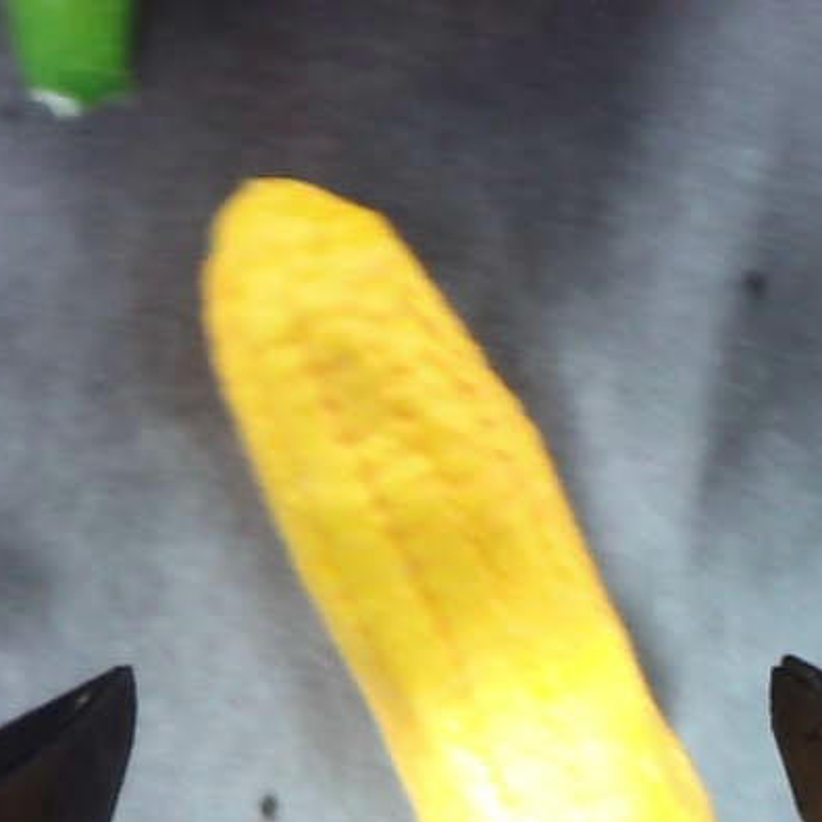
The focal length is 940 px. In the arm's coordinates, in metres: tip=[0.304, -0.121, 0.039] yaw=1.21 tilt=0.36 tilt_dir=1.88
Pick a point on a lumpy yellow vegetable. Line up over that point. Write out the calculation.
Lumpy yellow vegetable: pixel (463, 689)
Spot straight below the gripper: (456, 692)
Offset right in the image: about -0.001 m
Offset up in the image: about 0.004 m
Image right, in the arm's axes = (cos(yaw), sin(yaw)) = (cos(1.21), sin(1.21)) = (0.353, 0.936)
Image up, in the arm's axes = (-sin(yaw), cos(yaw)) = (-0.936, 0.353)
Move = offset right * image right + offset up * image up = -0.001 * (0.353, 0.936) + 0.004 * (-0.936, 0.353) = (-0.004, 0.000) m
Target = tip + move = (0.304, -0.121) + (-0.004, 0.000) = (0.300, -0.121) m
Distance to move = sqrt((-0.004)^2 + 0.000^2) = 0.004 m
Lined up before the move (within 0.02 m)? 0.004 < 0.02, so yes
